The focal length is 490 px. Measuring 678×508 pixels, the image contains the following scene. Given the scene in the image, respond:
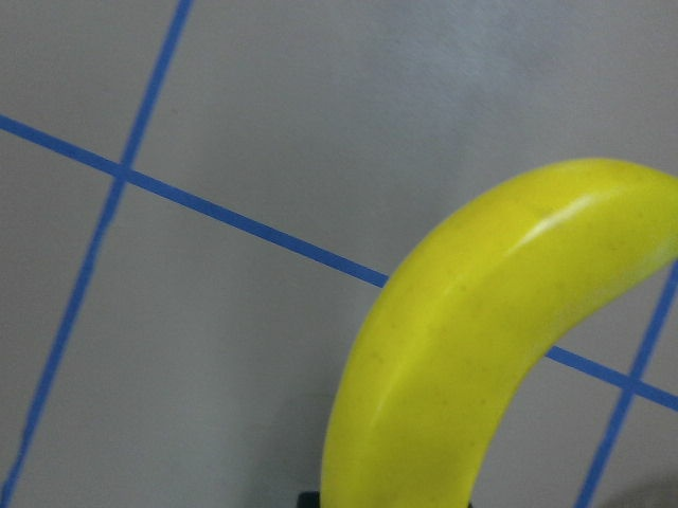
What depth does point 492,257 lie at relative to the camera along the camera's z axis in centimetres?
10.9

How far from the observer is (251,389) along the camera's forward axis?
14.74 inches

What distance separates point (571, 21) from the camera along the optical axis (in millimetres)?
350

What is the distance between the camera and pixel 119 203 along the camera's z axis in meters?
0.377

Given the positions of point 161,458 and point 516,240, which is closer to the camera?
point 516,240

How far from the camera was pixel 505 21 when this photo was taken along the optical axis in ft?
1.158

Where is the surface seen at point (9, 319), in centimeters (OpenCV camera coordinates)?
(-26.2, 5.3, 38.6)

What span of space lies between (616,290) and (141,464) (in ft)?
1.245

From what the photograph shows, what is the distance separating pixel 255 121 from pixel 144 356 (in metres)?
0.200

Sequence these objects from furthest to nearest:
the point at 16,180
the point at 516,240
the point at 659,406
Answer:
the point at 16,180, the point at 659,406, the point at 516,240

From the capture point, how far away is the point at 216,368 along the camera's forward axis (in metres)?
0.376

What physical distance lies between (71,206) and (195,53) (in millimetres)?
153

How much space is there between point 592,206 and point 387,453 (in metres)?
0.073

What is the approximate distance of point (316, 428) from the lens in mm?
372

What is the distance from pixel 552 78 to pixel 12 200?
0.420 m

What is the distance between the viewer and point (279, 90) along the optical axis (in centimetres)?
36.5

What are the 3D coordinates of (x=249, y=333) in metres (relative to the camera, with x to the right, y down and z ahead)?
(-0.069, 0.062, 0.373)

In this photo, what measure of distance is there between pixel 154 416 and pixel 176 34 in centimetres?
29.4

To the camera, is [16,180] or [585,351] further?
[16,180]

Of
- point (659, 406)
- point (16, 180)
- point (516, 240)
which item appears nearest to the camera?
point (516, 240)

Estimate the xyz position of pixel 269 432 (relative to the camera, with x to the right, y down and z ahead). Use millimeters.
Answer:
(-53, 138, 374)

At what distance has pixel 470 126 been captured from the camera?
35.7 cm

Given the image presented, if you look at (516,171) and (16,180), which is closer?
(516,171)
